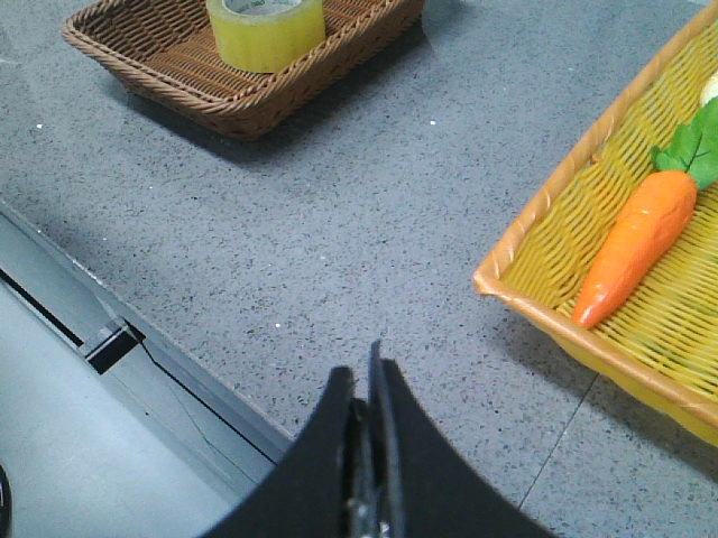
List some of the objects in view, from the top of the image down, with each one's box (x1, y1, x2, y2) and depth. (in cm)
1. yellow basket: [473, 0, 718, 446]; 32.9 cm
2. yellow tape roll: [206, 0, 325, 73]; 50.5 cm
3. brown wicker basket: [62, 0, 423, 140]; 58.0 cm
4. orange carrot: [571, 99, 718, 328]; 35.0 cm

